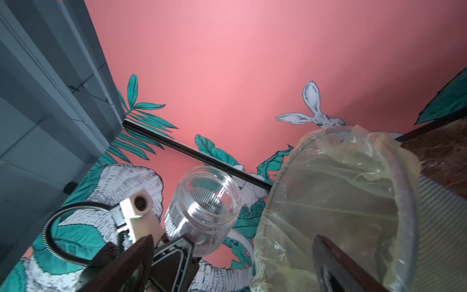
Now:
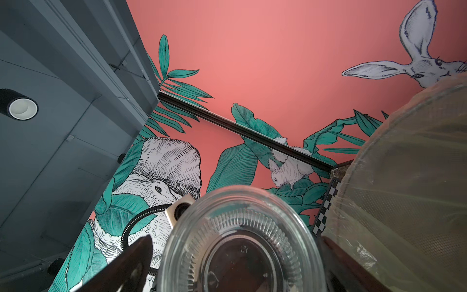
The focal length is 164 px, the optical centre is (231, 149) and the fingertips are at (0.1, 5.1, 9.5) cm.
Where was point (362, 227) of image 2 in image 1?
[279, 230]
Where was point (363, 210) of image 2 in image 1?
[281, 218]
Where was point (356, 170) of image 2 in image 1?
[277, 189]
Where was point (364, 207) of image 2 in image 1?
[282, 216]
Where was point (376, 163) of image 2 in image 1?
[287, 184]
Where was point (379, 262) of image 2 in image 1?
[287, 253]
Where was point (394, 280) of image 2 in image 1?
[295, 264]
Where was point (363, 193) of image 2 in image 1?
[281, 205]
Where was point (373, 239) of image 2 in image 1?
[285, 237]
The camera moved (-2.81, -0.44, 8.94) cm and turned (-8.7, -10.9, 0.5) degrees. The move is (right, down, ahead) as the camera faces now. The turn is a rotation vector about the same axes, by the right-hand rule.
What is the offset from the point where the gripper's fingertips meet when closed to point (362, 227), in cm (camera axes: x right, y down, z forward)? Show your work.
In image 1: (279, 230)
Lens distortion: small
With the camera's turn undone = (279, 230) rotated by (8.7, 10.9, -0.5) degrees = (312, 205)
Disparity in x = 312 − 362 = -50 px
Pixels from centre = 312 − 231 = 81 px
Depth = (focal length × move right − pixels from centre × move ahead) / disparity = (164 × (-2.81) − 81 × 8.94) / (-50) = (-460.84 − 724.14) / (-50) = -1184.98 / (-50) = 23.7 cm
Right of the camera ≈ 19.1 cm
Down from the camera ≈ 10.4 cm
Offset = (right, down, depth) − fingertips = (19.1, 10.4, 23.7) − (0.1, 5.1, 9.5) = (19.0, 5.3, 14.2) cm
Would closing now pinch that exact spot? no
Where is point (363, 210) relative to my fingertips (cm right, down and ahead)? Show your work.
In image 1: (281, 218)
Lens distortion: small
With the camera's turn undone = (281, 218) rotated by (8.7, 10.9, -0.5) degrees = (314, 194)
Disparity in x = 314 − 363 = -49 px
Pixels from centre = 314 − 231 = 83 px
Depth = (focal length × move right − pixels from centre × move ahead) / disparity = (164 × (-2.81) − 83 × 8.94) / (-49) = (-460.84 − 742.02) / (-49) = -1202.86 / (-49) = 24.5 cm
Right of the camera ≈ 19.9 cm
Down from the camera ≈ 8.4 cm
Offset = (right, down, depth) − fingertips = (19.9, 8.4, 24.5) − (0.1, 5.1, 9.5) = (19.8, 3.3, 15.0) cm
Would closing now pinch that exact spot? no
